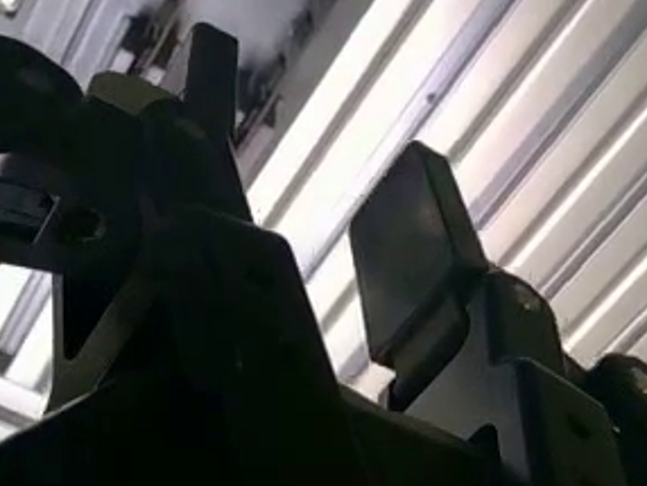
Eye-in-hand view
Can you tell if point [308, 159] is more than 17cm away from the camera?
yes

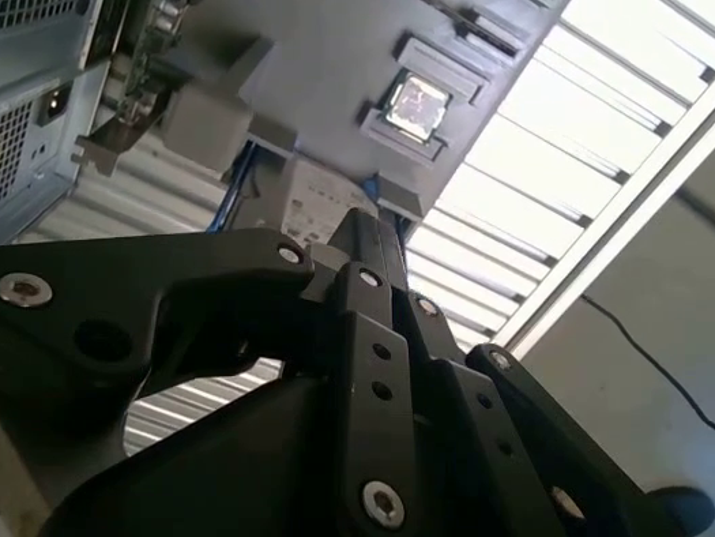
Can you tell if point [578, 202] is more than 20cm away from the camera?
yes

